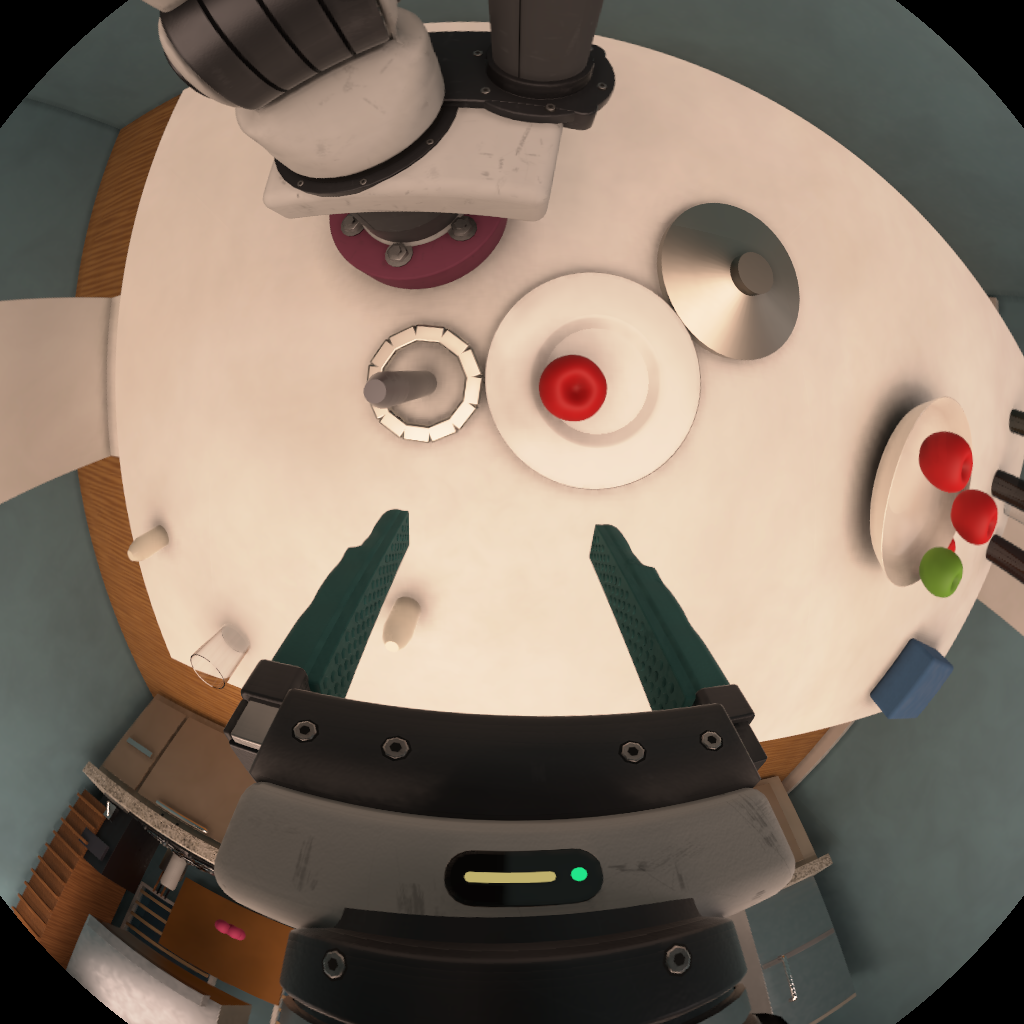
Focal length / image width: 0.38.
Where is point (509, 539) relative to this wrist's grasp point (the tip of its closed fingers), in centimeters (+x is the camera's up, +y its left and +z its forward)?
(-2.0, -0.2, 25.7)

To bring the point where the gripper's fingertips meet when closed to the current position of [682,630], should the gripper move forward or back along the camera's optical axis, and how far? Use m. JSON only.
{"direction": "back", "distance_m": 0.070}

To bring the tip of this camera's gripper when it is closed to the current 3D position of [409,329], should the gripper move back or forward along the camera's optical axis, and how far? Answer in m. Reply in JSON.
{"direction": "forward", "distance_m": 0.167}

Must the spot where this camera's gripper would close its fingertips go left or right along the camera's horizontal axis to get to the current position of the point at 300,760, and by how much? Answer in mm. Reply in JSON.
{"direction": "left", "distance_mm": 27}

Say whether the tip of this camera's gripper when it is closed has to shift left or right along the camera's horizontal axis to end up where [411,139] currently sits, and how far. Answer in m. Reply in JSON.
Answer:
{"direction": "left", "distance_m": 0.048}

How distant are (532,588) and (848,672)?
72.3 centimetres

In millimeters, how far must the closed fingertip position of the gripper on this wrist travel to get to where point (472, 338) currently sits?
258

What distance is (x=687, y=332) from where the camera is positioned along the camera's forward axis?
0.33 meters

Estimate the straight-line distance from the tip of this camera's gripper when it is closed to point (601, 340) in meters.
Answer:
0.27

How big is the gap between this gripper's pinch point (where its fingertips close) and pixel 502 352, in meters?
0.24

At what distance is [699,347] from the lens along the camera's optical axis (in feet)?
1.14

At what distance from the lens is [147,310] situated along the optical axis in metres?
0.31

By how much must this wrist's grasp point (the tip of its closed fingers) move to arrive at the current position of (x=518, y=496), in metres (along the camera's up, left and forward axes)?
(0.026, -0.011, 0.239)

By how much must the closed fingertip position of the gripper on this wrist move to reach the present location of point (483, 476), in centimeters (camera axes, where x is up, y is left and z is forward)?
(4.7, 2.5, 23.2)

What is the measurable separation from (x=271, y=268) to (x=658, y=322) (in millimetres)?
423

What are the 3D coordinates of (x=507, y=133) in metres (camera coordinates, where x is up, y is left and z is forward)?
(0.206, 0.002, 0.138)

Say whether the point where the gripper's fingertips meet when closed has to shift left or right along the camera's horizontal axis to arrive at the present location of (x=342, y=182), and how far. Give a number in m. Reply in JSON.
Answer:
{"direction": "left", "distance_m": 0.090}

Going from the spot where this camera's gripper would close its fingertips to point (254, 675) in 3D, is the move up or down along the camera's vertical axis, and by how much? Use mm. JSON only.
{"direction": "down", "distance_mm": 24}

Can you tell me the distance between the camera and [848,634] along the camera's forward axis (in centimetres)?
49.5

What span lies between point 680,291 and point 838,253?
279mm
